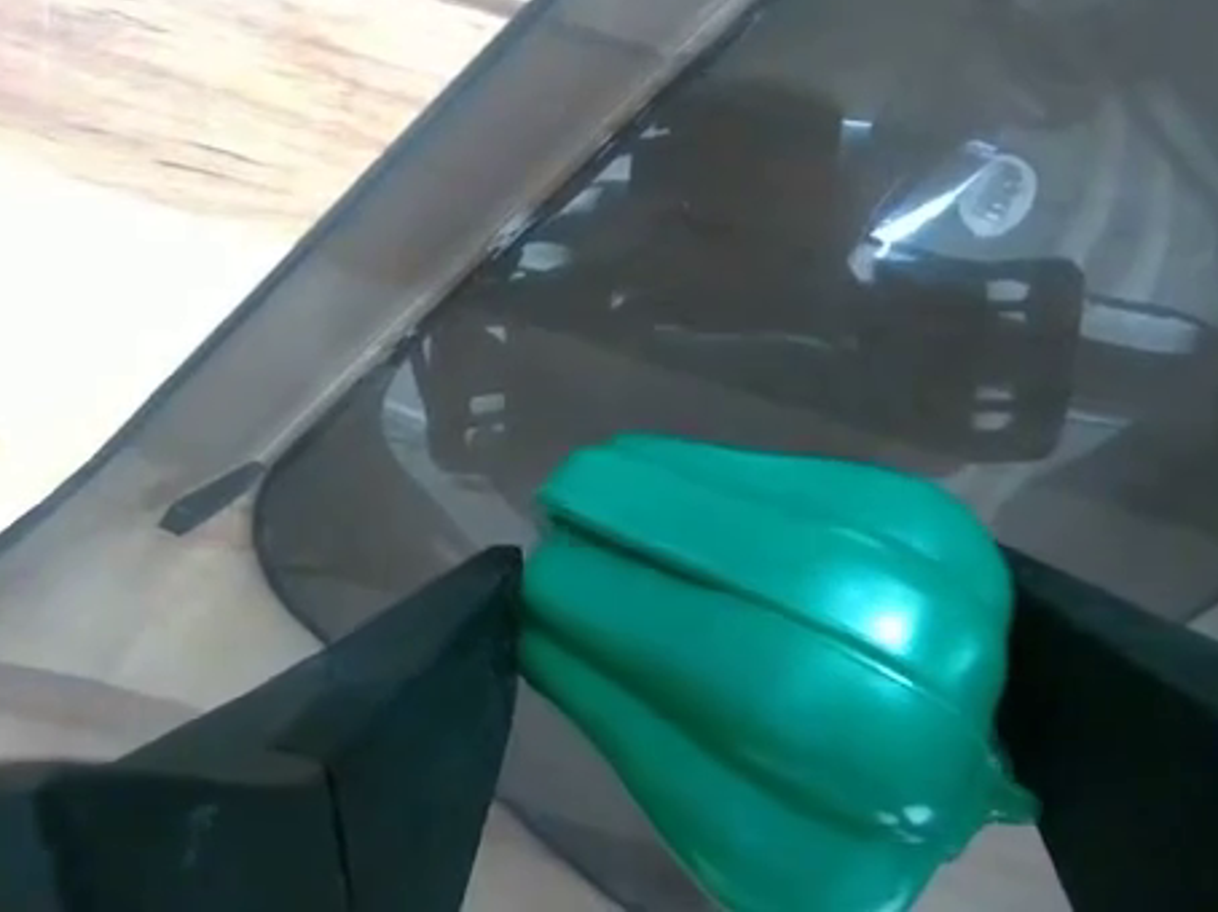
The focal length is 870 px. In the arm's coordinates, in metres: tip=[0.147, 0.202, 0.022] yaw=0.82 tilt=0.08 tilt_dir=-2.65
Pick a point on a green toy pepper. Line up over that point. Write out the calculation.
Green toy pepper: pixel (771, 591)
Going straight down, the gripper lands at: (755, 579)
Offset right in the picture ≈ 0.001 m
Offset up in the picture ≈ 0.012 m
Picture right, in the arm's axes = (cos(yaw), sin(yaw)) = (cos(0.82), sin(0.82)) = (0.682, 0.731)
Picture up, in the arm's axes = (-sin(yaw), cos(yaw)) = (-0.731, 0.682)
Move = offset right · picture right + offset up · picture up = 0.001 · (0.682, 0.731) + 0.012 · (-0.731, 0.682) = (-0.008, 0.009) m
New position = tip + move = (0.147, 0.202) + (-0.008, 0.009) = (0.139, 0.211) m
Distance to move = √((-0.008)² + 0.009²) = 0.012 m
Lined up already (within 0.02 m)? 0.012 < 0.02, so yes
